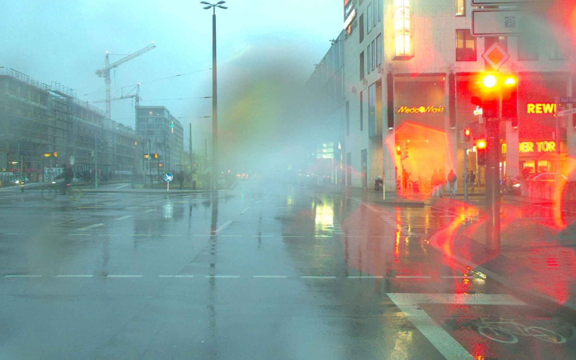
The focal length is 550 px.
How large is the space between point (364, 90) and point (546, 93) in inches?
632

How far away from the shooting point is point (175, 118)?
128ft

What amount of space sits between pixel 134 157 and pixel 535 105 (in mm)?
32203

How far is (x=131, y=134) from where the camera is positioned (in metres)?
38.6

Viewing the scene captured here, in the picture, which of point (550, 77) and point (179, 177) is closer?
point (179, 177)

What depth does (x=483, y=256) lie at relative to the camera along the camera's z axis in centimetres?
1043

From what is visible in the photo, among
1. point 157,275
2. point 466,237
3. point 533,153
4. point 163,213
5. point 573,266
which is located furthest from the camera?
point 533,153

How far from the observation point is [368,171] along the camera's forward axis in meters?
51.7

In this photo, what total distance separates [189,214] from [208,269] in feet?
103

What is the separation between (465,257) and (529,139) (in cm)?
4548

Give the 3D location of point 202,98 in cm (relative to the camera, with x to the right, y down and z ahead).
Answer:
(-709, -648, 4554)

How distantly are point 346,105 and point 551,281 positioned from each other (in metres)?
55.3

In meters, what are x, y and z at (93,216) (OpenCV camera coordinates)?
(-9.90, 1.75, 27.96)

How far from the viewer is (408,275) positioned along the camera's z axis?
324 inches

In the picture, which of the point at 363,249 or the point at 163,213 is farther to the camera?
the point at 363,249

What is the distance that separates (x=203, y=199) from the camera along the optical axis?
3949 centimetres

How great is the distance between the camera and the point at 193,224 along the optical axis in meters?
39.4

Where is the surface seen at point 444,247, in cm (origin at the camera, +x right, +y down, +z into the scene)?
(317, 130, 1119)

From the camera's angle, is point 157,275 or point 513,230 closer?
point 157,275

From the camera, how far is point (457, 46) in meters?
10.9

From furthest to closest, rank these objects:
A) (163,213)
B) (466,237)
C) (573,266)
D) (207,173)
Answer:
(207,173), (163,213), (466,237), (573,266)

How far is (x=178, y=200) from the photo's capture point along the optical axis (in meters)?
39.2

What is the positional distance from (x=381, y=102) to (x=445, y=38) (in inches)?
1397
